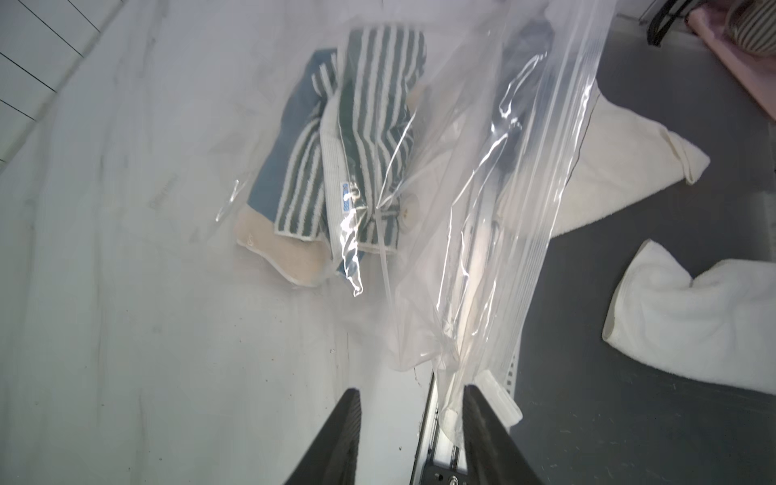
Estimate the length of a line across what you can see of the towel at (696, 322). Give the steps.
Actual span: about 14.3 cm
Opposite edges: (686, 377), (706, 271)
Span in pixels = sqrt((706 - 686)^2 + (377 - 271)^2) = 108 px
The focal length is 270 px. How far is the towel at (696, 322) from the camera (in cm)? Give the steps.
Depth = focal length * actual span / span in pixels = 270 * 14.3 / 108 = 35.8 cm
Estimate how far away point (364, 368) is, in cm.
35.3
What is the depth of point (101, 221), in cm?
38.2
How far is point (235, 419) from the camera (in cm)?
33.1
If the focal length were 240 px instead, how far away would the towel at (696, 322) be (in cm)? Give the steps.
Depth = focal length * actual span / span in pixels = 240 * 14.3 / 108 = 31.8 cm
